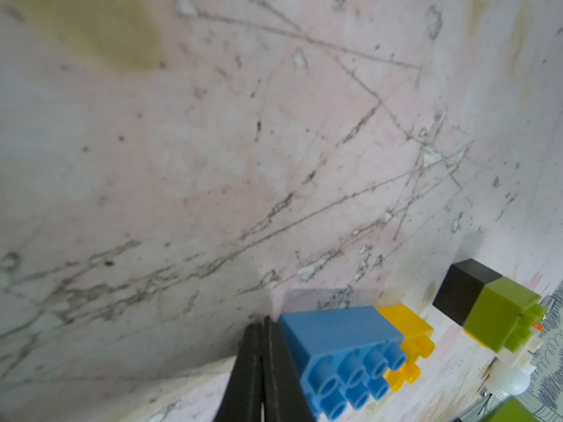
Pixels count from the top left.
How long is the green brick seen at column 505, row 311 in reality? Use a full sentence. At its longest, the green brick seen at column 505, row 311 measures roughly 0.04 m.
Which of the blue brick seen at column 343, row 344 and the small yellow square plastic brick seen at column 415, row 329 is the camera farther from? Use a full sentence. When the blue brick seen at column 343, row 344 and the small yellow square plastic brick seen at column 415, row 329 are compared by camera distance, the farther is the small yellow square plastic brick.
